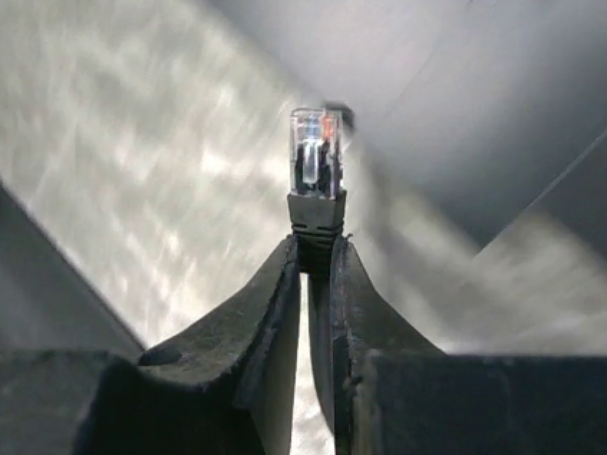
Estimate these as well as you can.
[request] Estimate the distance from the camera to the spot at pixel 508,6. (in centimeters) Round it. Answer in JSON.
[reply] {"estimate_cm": 13}
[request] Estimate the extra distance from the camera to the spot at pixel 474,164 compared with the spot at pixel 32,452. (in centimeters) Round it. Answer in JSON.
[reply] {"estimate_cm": 12}
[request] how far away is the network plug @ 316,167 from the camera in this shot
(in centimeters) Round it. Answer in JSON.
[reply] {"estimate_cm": 14}
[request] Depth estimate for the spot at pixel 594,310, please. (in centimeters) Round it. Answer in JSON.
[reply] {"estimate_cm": 15}
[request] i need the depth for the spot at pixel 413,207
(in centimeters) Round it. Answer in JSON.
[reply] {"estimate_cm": 16}
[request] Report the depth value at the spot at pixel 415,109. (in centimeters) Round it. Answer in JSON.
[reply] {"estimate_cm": 15}
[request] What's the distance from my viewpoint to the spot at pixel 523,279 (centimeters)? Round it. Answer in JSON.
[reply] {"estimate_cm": 15}
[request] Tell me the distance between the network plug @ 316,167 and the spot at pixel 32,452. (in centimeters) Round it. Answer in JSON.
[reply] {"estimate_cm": 11}
